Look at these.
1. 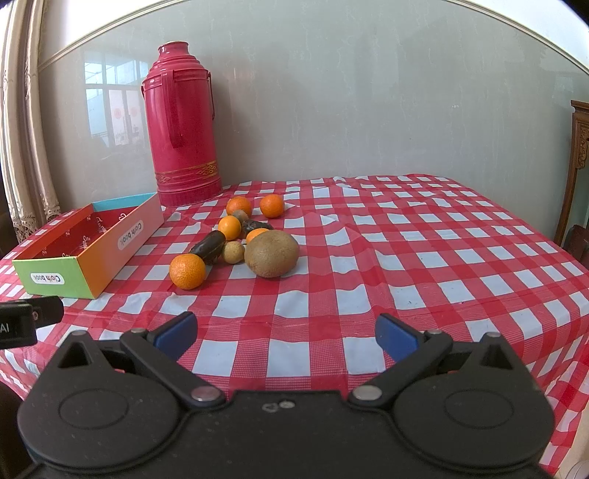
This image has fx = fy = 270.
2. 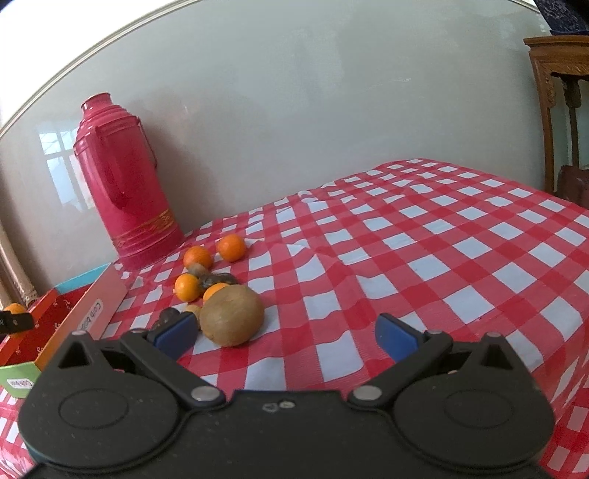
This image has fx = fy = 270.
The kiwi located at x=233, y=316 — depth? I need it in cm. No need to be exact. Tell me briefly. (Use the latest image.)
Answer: The kiwi located at x=233, y=316 sits about 21 centimetres away.
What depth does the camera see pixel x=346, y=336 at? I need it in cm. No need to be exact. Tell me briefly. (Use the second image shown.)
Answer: Roughly 19 centimetres from the viewpoint.
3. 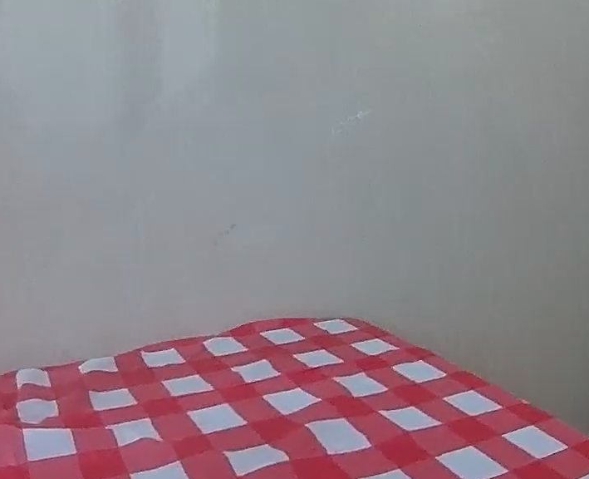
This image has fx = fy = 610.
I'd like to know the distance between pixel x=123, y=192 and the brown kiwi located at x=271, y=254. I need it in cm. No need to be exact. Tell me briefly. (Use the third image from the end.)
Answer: ~64 centimetres
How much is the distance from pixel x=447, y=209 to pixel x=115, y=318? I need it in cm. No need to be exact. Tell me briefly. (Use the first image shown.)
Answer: Just about 52 centimetres.
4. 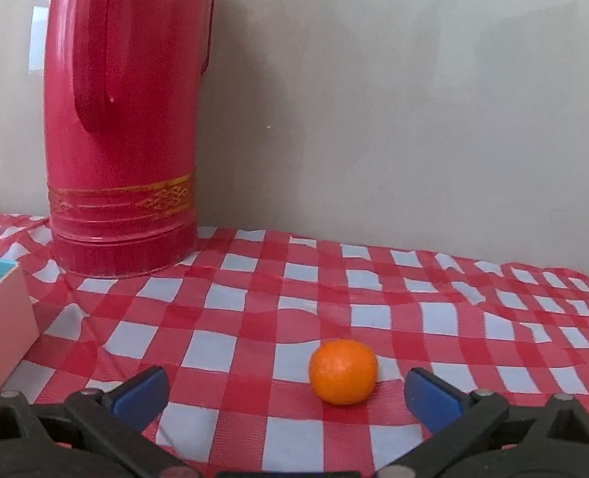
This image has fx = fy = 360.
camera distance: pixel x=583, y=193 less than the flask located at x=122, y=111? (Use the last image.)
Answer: No.
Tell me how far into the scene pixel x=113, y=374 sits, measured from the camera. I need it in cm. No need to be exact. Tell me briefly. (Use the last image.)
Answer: The camera is 19 centimetres from pixel x=113, y=374.
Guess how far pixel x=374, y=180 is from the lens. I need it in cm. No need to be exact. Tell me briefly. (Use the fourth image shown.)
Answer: That's 40 centimetres.
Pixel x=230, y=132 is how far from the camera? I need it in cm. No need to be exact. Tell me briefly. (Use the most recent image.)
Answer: The depth is 39 centimetres.
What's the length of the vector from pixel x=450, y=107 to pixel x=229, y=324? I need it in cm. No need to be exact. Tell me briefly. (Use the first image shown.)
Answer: About 73 centimetres apart.
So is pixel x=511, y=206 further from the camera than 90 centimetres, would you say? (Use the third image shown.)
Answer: No.
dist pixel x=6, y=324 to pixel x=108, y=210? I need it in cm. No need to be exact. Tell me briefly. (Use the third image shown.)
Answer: The distance is about 13 centimetres.
